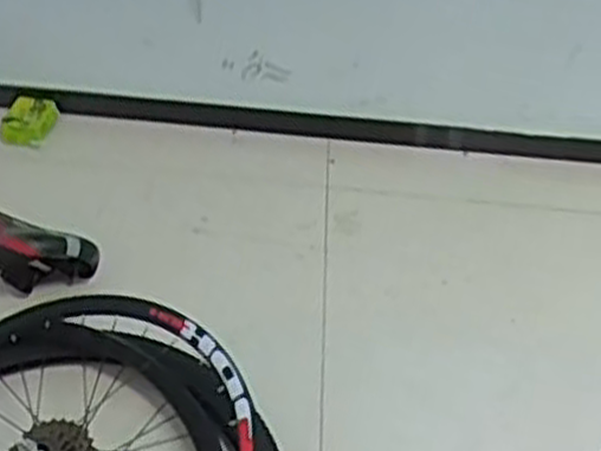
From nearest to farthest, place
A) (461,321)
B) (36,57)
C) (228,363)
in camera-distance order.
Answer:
(228,363), (461,321), (36,57)

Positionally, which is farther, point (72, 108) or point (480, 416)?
point (72, 108)

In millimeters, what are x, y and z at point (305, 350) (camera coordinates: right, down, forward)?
(7, 178, 1299)

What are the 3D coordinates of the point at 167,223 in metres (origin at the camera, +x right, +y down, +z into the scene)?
(-0.212, -0.004, 1.449)

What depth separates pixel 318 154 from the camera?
148.3cm

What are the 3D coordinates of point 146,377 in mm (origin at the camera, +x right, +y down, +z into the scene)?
(-200, 196, 1172)

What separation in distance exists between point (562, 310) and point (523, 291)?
0.080 metres

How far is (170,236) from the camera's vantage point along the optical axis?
1.452 metres

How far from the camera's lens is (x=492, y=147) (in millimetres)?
1566

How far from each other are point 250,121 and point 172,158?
134mm

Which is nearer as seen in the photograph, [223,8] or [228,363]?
[228,363]

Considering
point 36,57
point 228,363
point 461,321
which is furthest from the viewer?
point 36,57

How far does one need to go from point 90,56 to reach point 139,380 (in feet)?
2.119

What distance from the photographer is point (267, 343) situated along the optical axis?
4.352 ft

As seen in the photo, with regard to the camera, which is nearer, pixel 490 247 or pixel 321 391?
pixel 321 391

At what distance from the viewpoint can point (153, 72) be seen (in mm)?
1599

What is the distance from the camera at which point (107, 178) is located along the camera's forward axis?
1.458 m

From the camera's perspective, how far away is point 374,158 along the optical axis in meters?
1.492

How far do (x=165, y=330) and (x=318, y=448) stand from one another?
25.7cm

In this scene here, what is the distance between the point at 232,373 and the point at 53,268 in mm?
398

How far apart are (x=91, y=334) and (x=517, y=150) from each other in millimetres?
814

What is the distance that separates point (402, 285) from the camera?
1.372m

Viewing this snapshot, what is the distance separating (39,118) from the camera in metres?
1.504
